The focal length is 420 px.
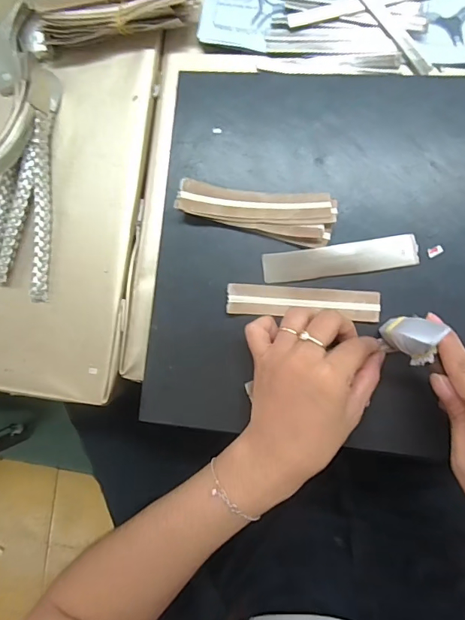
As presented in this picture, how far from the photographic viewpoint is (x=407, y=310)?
0.340 metres

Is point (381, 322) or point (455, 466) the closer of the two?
point (455, 466)

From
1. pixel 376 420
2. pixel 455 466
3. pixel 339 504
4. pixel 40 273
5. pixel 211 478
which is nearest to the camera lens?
pixel 455 466

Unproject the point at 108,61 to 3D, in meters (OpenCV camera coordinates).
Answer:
(-0.115, -0.231, 0.387)

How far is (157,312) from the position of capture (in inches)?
14.18

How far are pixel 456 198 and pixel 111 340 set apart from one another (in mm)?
313

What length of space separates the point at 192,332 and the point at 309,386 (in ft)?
0.399

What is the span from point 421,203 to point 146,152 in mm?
244

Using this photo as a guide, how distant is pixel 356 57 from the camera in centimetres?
36.4

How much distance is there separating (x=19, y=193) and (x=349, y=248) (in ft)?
0.967

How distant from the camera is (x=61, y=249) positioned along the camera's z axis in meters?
0.385

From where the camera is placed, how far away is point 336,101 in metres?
0.349

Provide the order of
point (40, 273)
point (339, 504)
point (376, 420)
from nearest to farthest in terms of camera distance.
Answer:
point (376, 420), point (40, 273), point (339, 504)

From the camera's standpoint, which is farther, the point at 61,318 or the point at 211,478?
the point at 61,318

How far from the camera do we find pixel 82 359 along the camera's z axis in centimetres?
38.2

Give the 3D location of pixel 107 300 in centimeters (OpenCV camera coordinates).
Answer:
(-11.4, -0.9, 38.1)

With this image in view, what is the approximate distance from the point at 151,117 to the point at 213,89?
0.066 metres

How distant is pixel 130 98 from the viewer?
0.387m

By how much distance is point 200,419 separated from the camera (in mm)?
353

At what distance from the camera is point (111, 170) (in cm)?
38.6

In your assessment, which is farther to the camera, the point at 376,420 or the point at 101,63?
the point at 101,63

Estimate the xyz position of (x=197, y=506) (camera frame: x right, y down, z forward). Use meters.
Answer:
(-0.025, 0.139, 0.301)

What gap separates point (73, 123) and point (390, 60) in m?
0.287
